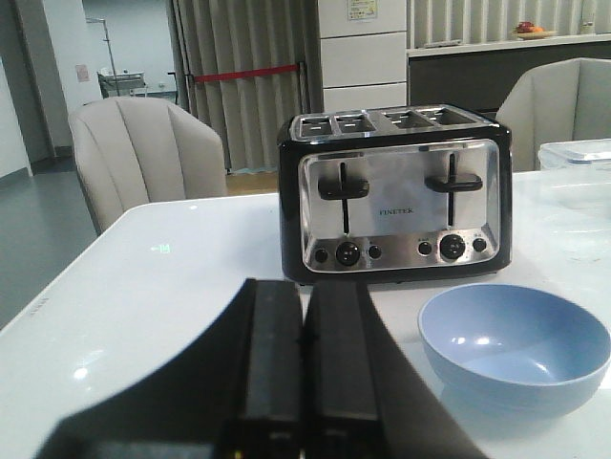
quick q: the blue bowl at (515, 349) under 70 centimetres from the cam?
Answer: yes
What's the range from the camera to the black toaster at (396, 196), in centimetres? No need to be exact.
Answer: It's about 51 centimetres away.
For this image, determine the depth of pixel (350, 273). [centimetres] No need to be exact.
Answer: The camera is 52 centimetres from pixel (350, 273).
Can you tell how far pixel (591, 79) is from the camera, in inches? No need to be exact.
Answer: Roughly 62 inches.
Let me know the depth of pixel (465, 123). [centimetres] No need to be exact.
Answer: Somewhere near 53 centimetres.
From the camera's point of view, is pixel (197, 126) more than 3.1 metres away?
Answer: no
